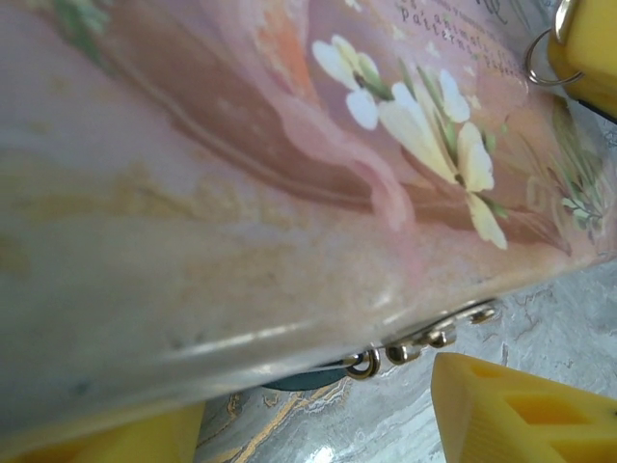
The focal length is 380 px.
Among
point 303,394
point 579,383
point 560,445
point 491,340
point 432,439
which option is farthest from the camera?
point 579,383

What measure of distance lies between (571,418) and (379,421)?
0.280 ft

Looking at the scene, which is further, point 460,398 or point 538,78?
point 538,78

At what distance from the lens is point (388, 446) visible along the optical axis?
0.14 m

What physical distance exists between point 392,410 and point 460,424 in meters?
0.07

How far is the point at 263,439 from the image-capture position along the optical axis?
110mm

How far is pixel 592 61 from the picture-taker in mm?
86

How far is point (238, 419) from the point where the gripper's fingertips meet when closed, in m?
0.03

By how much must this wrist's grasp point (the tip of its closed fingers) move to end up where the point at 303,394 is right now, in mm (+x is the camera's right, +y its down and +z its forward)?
(-5, 18, 31)

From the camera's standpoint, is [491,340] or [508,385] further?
[491,340]

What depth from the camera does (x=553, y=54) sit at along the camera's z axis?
92 mm

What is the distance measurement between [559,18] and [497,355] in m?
0.17

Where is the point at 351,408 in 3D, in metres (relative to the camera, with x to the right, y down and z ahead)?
(0.014, 0.062, 0.133)

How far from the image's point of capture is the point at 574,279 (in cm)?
31.8

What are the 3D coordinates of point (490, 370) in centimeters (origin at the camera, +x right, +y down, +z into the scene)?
(3.7, 2.9, 7.9)

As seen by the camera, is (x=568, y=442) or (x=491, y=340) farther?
(x=491, y=340)

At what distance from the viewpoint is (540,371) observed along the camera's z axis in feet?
0.75

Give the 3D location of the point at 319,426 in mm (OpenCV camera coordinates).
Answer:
(2, 64, 123)

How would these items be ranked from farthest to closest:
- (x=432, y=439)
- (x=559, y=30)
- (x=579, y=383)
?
(x=579, y=383)
(x=432, y=439)
(x=559, y=30)

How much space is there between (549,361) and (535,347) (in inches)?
0.65

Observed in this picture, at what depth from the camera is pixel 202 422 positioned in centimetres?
10.2

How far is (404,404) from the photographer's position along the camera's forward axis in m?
0.15

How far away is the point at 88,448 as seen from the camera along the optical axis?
5.5 centimetres

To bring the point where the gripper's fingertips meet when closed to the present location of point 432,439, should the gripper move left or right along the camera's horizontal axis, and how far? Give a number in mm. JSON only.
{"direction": "right", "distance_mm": 47}

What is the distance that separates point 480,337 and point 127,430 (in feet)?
0.61

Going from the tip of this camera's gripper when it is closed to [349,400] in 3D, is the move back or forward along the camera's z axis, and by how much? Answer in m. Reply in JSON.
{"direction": "forward", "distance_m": 0.041}

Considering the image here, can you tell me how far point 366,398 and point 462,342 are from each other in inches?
2.89
